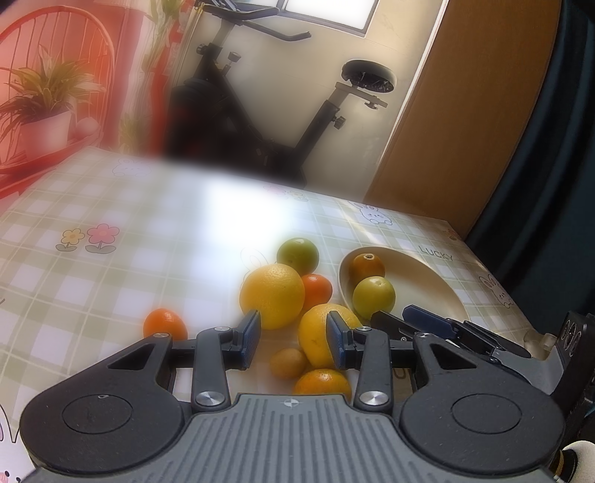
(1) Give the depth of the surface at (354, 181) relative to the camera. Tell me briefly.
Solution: Looks like 139.0 cm.
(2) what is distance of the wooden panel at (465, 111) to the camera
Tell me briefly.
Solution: It's roughly 50.8 cm from the lens.
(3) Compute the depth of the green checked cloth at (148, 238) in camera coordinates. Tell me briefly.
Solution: It's roughly 28.0 cm from the lens.
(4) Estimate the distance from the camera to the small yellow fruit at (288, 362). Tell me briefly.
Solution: It's 19.6 cm away.
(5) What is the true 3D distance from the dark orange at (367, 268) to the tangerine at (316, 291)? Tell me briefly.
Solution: It's about 7.5 cm.
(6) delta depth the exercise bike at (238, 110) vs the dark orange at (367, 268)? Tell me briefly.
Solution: 68.6 cm, approximately.
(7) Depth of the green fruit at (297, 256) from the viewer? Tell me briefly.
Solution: Depth: 28.2 cm.
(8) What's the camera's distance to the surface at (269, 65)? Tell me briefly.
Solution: About 110.4 cm.
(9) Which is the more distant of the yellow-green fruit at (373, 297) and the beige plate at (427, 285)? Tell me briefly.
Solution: The beige plate, by depth.
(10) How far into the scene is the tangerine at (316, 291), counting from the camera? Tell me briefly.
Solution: 26.0 cm.
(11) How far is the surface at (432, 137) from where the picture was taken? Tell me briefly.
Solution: Close to 57.2 cm.
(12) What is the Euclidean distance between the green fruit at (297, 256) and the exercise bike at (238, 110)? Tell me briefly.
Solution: That's roughly 92.4 cm.
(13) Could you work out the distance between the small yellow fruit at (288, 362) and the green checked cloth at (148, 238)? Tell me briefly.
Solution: Estimated: 20.2 cm.
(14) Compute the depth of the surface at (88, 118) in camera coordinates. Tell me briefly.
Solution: Estimated at 45.6 cm.
